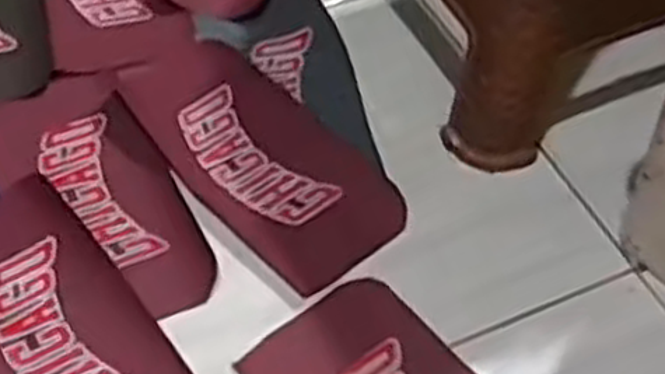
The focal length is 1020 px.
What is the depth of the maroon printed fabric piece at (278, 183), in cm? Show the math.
Endpoints: (153, 59), (368, 258)
Real span ≈ 26.8 cm
Span in the image = √((368 − 153)² + (258 − 59)²) = 293 px
Distance = focal length × real span ÷ span in the image = 1020 × 26.8 ÷ 293 = 93.3 cm
